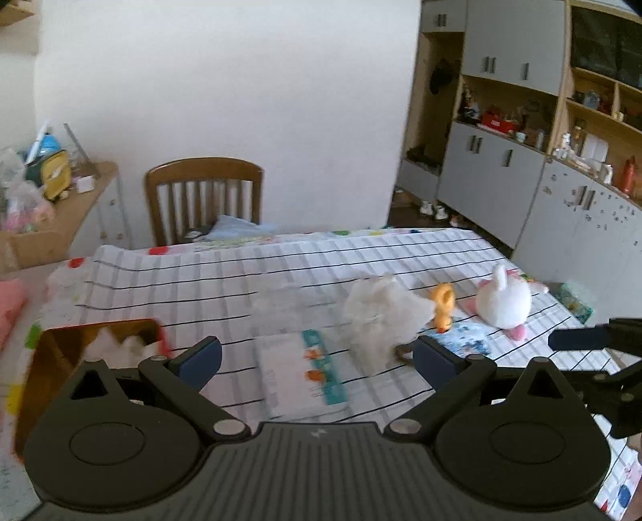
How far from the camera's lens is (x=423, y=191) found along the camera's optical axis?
114.73 inches

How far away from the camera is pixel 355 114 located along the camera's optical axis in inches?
47.73

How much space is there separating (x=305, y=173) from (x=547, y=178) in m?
1.763

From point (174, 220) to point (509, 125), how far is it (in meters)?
2.470

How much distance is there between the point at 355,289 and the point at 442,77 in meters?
3.160

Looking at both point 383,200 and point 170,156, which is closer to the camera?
point 170,156

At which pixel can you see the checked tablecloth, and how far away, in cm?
(249,280), 49.4 cm

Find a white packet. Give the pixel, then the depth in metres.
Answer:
(297, 373), 0.328 metres

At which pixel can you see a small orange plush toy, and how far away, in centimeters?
[443,307], 45.7 centimeters

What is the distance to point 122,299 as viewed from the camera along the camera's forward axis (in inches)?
16.22

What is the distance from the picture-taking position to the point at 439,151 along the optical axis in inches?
110.08

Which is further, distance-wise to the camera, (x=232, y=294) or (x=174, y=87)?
(x=174, y=87)

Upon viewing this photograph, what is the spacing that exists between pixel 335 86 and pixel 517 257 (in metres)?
1.904

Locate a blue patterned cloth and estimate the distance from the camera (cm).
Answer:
(466, 341), 40.8 cm

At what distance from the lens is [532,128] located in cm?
183.6

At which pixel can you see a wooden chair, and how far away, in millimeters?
[205,196], 1106 millimeters

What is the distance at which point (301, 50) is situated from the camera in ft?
3.172

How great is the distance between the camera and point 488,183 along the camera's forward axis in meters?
2.155

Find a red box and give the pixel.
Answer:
(48, 361)

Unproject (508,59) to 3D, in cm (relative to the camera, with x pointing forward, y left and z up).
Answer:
(157.8, -150.1, 164.6)

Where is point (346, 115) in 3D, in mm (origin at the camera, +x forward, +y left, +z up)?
(1199, -121, 669)

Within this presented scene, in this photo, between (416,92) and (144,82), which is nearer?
(144,82)

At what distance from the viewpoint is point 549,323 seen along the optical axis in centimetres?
46.4
